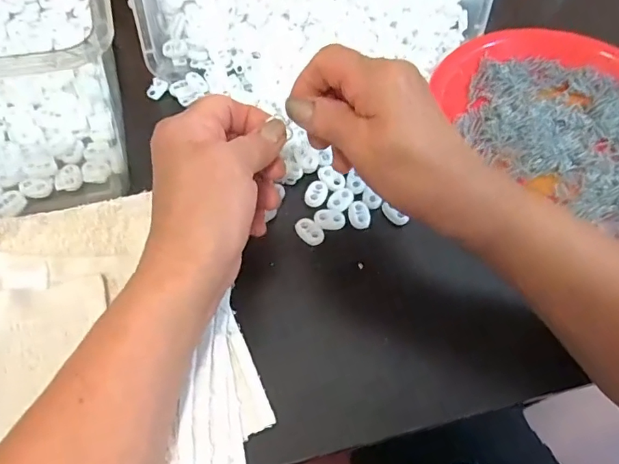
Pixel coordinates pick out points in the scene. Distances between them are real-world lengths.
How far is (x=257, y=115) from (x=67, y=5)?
0.886ft

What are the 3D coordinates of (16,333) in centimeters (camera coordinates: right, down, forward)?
(-17.1, 5.9, 28.6)

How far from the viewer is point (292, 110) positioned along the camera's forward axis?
0.295 metres

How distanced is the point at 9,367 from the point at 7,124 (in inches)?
7.74

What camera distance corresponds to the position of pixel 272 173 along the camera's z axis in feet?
1.016

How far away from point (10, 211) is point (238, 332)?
18.4 centimetres

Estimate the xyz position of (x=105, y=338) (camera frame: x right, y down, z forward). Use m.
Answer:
(-0.097, 0.051, 0.233)

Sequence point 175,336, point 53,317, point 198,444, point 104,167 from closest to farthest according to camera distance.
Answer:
point 175,336 → point 198,444 → point 53,317 → point 104,167

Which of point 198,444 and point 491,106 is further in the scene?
point 491,106

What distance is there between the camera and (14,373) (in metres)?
0.275

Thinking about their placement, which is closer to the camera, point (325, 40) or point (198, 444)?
point (198, 444)

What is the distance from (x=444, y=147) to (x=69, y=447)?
22.3 centimetres

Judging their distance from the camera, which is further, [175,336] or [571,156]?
[571,156]

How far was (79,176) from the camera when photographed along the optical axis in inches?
14.15

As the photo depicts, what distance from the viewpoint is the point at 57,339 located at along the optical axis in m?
0.287

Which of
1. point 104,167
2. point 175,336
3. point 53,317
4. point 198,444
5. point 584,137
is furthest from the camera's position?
point 584,137

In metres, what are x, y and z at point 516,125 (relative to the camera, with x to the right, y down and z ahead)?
(0.171, -0.088, 0.405)

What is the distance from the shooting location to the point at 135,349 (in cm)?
22.8

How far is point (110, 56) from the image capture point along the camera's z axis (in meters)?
0.416

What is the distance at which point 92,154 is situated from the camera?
0.369 metres

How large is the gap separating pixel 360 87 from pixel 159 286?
144 millimetres

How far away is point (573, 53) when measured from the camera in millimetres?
449

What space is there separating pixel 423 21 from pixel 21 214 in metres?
0.364
